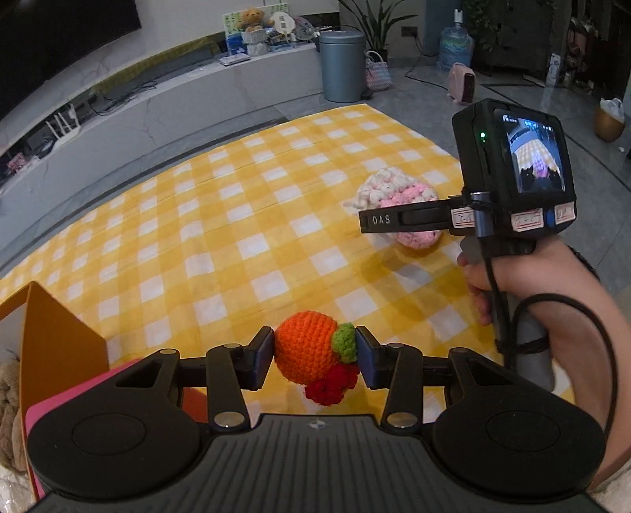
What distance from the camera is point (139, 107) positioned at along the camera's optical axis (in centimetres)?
112.2

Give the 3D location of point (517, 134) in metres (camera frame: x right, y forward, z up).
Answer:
(0.109, 0.122, 0.070)

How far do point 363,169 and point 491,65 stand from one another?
2.525 m

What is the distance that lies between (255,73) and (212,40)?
385 mm

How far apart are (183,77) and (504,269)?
1.686 metres

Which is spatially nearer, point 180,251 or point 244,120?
point 180,251

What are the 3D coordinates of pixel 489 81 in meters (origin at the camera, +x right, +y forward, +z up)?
(1.383, 1.733, 1.471)

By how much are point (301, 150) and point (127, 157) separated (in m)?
1.385

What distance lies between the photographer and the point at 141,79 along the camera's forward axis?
1.204 meters

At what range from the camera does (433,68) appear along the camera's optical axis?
1853 mm

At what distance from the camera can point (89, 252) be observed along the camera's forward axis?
32.4 cm

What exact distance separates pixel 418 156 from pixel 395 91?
146.9 cm

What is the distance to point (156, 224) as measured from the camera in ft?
1.114

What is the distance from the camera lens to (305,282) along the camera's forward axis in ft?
0.888

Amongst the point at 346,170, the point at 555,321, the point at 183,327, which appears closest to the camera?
the point at 555,321

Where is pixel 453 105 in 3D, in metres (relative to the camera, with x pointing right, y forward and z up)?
(0.782, 1.385, 0.910)

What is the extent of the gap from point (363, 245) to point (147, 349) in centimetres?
23.5

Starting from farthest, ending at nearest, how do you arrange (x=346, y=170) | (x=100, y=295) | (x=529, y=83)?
(x=529, y=83) → (x=346, y=170) → (x=100, y=295)

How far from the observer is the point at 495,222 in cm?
14.2

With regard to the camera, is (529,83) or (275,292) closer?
(275,292)

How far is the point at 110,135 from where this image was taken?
113.7 centimetres

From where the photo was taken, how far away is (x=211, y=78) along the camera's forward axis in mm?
1210

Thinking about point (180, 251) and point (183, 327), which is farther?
point (180, 251)
